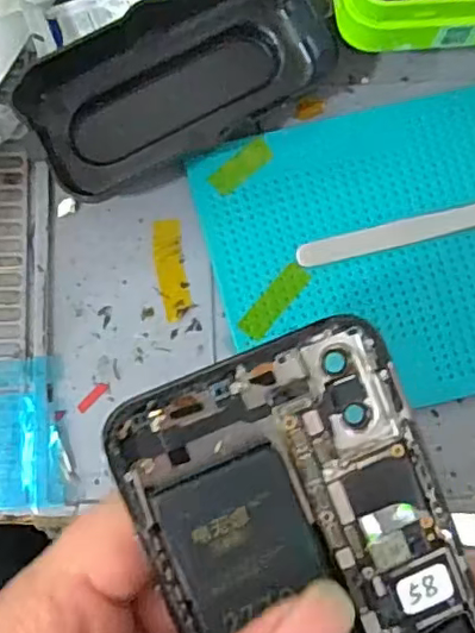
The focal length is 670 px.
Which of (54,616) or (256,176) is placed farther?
(256,176)

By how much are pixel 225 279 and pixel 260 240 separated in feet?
0.06

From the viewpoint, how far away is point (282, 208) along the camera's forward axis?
252mm

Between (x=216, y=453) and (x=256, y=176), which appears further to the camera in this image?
(x=256, y=176)

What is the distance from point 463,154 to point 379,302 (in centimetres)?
6.6

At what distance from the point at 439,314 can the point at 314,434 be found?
0.11 m

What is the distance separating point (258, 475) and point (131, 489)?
3.0 centimetres

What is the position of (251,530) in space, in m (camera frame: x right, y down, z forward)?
(0.003, 0.050, 0.157)

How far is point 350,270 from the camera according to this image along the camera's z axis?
0.821 feet

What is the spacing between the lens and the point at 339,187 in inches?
10.03

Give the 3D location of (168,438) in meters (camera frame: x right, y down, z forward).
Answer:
(-0.017, 0.029, 0.157)

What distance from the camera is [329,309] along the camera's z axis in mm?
249

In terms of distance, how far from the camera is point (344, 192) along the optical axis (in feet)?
0.83

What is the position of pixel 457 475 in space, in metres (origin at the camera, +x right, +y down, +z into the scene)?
(0.078, 0.057, 0.248)

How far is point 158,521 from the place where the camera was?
0.15m

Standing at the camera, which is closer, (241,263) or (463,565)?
(463,565)

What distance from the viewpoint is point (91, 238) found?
250 millimetres

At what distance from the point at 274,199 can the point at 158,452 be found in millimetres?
125

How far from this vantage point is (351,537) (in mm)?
163

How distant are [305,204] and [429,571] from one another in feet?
0.45

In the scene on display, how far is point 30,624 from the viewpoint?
0.491 ft
